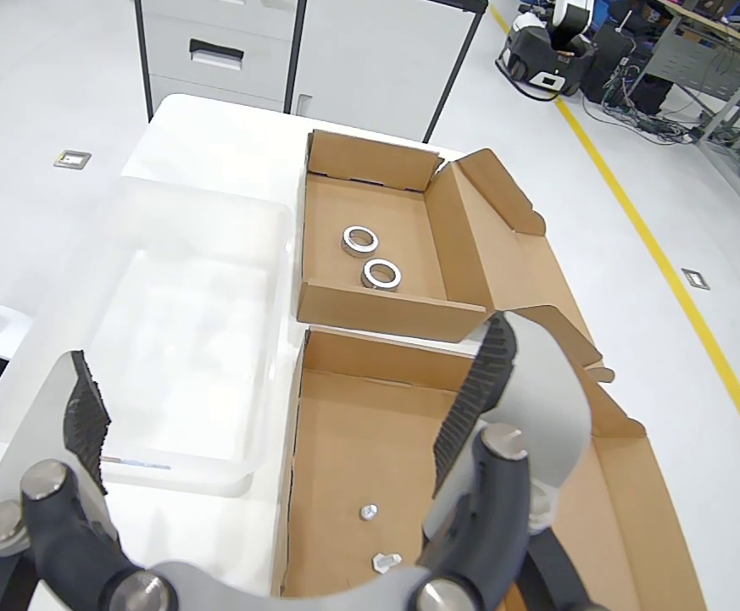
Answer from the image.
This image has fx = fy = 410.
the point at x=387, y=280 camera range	557 mm
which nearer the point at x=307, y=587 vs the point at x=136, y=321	the point at x=307, y=587
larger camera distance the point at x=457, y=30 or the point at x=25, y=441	the point at x=457, y=30
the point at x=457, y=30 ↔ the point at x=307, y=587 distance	1046 mm
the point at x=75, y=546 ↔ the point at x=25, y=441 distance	36 mm
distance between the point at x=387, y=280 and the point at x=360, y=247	62 mm
